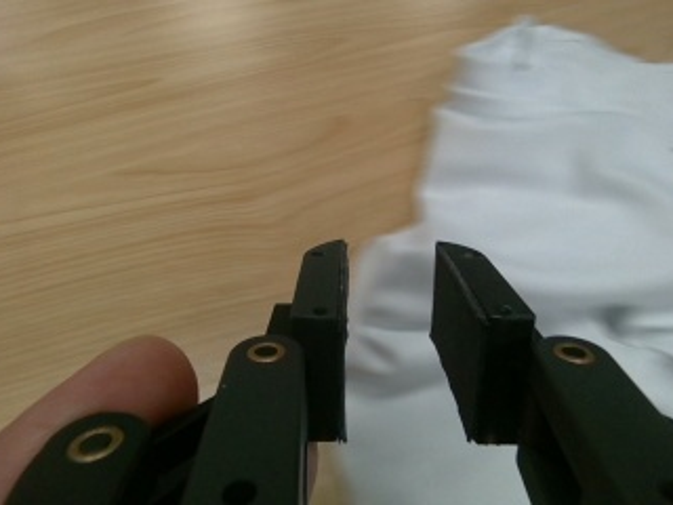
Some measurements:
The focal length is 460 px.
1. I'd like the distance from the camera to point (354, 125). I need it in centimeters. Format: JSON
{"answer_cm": 20.8}
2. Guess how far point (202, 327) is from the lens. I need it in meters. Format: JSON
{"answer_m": 0.151}
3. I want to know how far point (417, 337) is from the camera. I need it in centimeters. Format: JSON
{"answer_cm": 14.9}
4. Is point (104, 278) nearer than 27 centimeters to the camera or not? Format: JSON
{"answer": true}
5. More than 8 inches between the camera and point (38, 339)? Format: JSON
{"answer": false}
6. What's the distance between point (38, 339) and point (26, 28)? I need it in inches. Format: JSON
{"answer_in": 7.6}
